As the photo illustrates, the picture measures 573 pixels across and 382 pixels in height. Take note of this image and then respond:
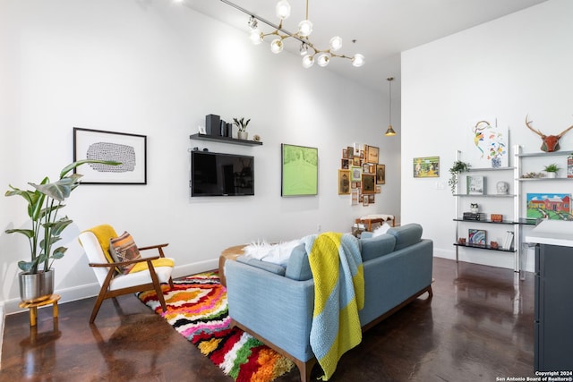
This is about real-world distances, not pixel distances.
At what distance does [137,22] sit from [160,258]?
298 cm

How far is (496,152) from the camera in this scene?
175 inches

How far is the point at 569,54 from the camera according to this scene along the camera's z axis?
3.89 metres

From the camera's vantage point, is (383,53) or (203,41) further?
(383,53)

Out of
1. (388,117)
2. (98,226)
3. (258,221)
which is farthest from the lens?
(388,117)

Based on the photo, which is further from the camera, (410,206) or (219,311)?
(410,206)

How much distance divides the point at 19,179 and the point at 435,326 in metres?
4.31

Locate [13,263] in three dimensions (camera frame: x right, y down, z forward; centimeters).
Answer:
(-279, 74, 295)

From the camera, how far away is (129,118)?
11.9ft

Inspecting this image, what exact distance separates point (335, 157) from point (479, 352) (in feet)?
15.7

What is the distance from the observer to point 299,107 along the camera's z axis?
5723 mm

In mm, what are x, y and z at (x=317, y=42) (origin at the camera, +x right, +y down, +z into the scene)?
(549, -2642, 5117)

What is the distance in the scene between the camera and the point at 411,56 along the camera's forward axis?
17.8ft

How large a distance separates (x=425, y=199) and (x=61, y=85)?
18.4 ft

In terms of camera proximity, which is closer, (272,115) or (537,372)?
(537,372)

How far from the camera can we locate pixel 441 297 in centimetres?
329

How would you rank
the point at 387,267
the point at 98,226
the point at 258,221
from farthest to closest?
the point at 258,221 > the point at 98,226 > the point at 387,267

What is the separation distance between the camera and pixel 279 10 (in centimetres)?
262

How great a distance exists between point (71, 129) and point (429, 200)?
5.47 metres

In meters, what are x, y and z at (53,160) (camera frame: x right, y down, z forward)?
(-2.54, -0.33, 3.13)

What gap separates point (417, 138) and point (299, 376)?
478 cm

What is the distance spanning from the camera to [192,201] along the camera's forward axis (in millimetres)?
4223

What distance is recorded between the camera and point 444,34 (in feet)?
16.1
